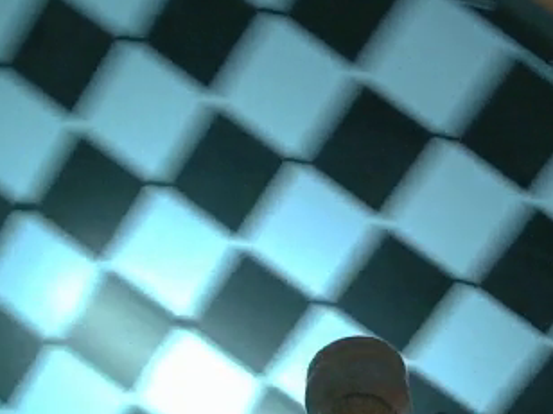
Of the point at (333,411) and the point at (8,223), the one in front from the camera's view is the point at (333,411).
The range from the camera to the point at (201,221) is 224 mm.
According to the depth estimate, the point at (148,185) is 226 mm from the camera.
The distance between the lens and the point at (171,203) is 225 mm.
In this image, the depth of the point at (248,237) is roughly 221 mm.
